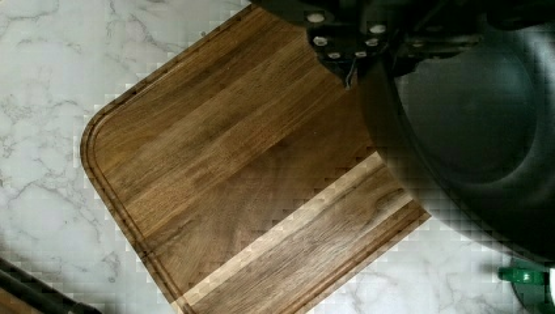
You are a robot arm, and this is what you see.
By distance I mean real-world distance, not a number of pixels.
- est. distance the point at [436, 268] to the point at [410, 301]: 4 cm.
- distance from the point at [358, 110] to the point at [122, 216]: 29 cm.
- the point at [267, 284] distance from the point at [237, 249]: 5 cm.
- distance camera to the point at [122, 216]: 45 cm.
- depth reading for the point at [358, 110]: 46 cm.
- distance camera to the point at [237, 249]: 44 cm.
- range to the point at [388, 245]: 44 cm.
- camera range to the point at [436, 268]: 44 cm.
